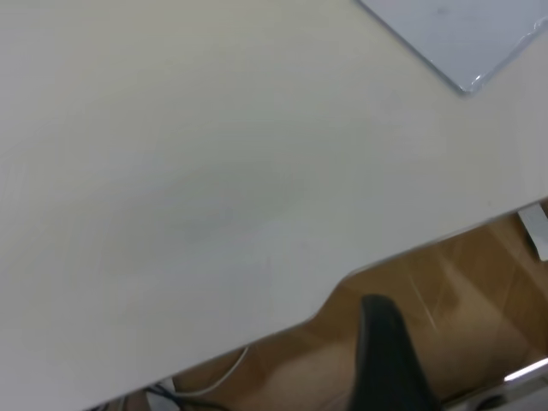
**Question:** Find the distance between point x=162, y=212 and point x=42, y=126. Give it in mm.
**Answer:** Between point x=162, y=212 and point x=42, y=126, the distance is 145 millimetres.

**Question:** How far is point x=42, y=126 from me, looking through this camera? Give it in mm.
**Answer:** The distance between the lens and point x=42, y=126 is 495 millimetres.

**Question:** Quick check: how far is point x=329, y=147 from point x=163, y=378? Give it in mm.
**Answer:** Taking depth into account, point x=329, y=147 and point x=163, y=378 are 249 millimetres apart.

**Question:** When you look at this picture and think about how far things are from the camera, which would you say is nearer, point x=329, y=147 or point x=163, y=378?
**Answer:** Between point x=163, y=378 and point x=329, y=147, the nearer to the camera turns out to be point x=163, y=378.

